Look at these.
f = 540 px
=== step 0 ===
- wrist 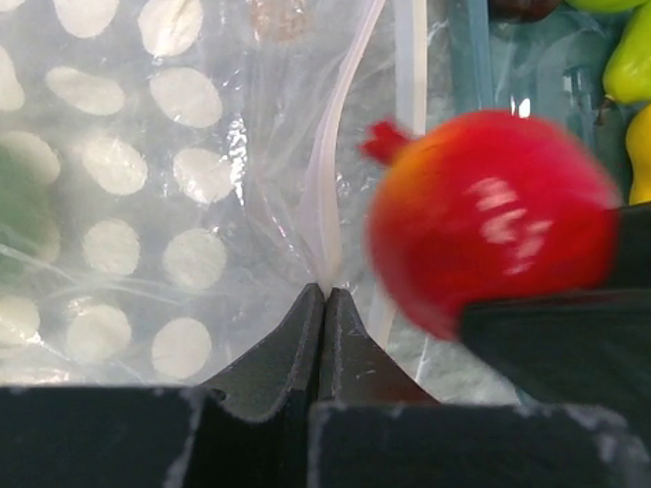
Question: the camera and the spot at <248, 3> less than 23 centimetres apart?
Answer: nope

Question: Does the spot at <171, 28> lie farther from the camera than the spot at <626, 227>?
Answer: yep

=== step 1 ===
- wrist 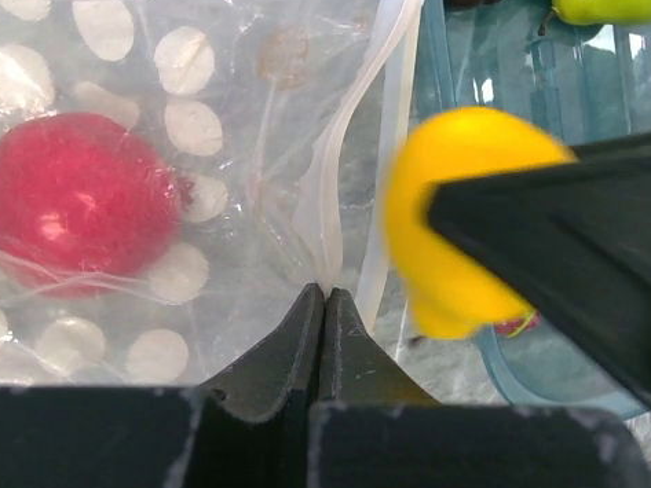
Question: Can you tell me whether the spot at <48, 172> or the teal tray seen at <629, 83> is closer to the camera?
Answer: the spot at <48, 172>

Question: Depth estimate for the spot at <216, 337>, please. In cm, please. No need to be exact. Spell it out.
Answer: twenty-nine centimetres

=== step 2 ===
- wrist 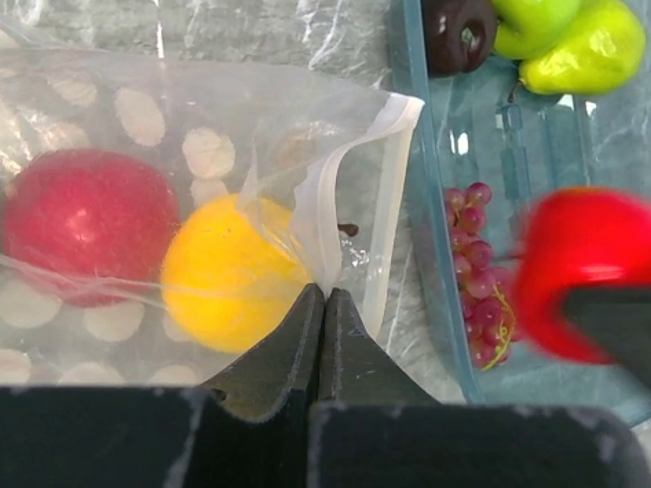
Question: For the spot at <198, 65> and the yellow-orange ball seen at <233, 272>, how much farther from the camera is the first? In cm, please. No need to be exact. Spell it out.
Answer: eight centimetres

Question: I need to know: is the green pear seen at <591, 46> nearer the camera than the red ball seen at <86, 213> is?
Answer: nope

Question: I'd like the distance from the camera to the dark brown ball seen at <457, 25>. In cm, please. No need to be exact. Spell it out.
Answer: thirty-two centimetres

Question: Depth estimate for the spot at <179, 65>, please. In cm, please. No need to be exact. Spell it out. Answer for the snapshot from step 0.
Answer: twenty-nine centimetres

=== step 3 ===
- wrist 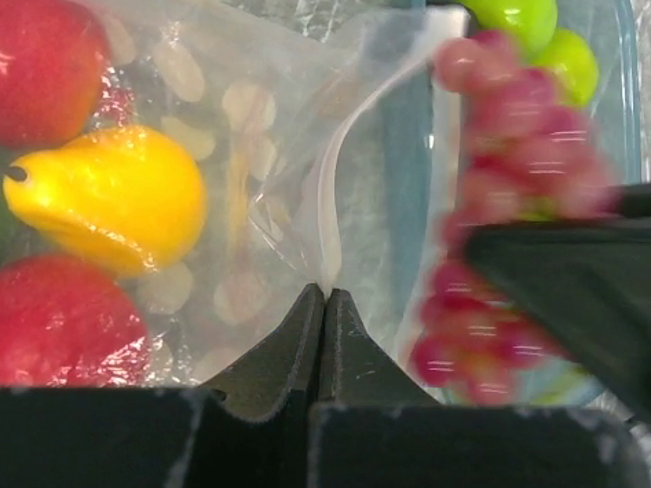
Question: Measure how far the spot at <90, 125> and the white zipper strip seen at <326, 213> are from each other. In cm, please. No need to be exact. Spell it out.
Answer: fifteen centimetres

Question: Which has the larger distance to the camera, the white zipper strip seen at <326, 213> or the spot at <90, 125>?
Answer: the spot at <90, 125>

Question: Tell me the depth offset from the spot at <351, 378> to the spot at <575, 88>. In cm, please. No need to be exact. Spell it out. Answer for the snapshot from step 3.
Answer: thirty-three centimetres

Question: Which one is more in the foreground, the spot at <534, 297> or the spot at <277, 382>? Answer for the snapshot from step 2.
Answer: the spot at <277, 382>

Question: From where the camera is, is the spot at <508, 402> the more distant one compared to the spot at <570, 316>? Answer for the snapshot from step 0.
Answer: yep

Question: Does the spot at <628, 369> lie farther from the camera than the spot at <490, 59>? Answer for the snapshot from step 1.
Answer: nope

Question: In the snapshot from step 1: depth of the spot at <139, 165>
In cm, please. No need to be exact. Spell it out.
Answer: twenty-six centimetres

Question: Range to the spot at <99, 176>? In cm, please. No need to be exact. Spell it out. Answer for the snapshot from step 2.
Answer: twenty-five centimetres

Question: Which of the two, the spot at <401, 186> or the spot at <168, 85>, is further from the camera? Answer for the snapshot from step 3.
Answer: the spot at <401, 186>

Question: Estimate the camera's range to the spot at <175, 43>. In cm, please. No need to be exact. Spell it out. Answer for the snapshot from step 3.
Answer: thirty-two centimetres

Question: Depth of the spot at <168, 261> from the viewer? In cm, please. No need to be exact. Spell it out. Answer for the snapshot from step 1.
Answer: twenty-eight centimetres

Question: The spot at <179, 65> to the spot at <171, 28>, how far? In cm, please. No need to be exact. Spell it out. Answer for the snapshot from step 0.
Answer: two centimetres

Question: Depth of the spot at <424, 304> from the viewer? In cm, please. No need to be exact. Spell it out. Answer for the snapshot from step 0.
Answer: sixteen centimetres

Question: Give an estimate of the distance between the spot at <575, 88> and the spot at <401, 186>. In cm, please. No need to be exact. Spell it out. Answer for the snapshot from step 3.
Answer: sixteen centimetres

